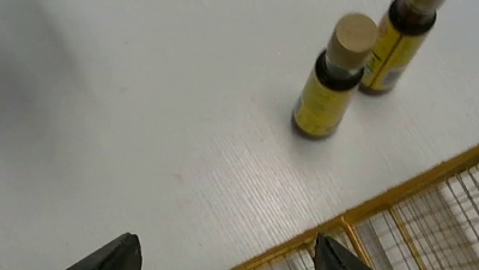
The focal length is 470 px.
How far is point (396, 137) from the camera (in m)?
0.440
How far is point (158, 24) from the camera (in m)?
0.458
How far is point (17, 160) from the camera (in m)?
0.423
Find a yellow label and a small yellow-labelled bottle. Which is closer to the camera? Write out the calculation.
Yellow label: pixel (320, 108), depth ~ 37.4 cm
Small yellow-labelled bottle: pixel (338, 71), depth ~ 32.2 cm
Depths: 32.2 < 37.4
Closer: small yellow-labelled bottle
